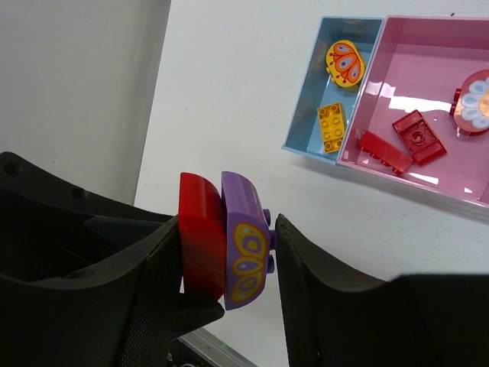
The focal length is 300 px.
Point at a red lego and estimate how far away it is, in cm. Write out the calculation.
Location: (416, 134)
Edges: (405, 116), (433, 160)
Span in the image = sqrt((433 - 405)^2 + (160 - 116)^2) = 52 px
Actual span ≈ 6.0 cm
Distance = focal length * actual span / span in the image = 300 * 6.0 / 52 = 34.6 cm
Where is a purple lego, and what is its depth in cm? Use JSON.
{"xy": [252, 240], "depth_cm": 12.5}
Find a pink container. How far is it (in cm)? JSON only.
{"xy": [425, 56], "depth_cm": 35.8}
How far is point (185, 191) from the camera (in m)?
0.131
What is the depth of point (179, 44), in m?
0.598
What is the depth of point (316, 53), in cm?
37.5
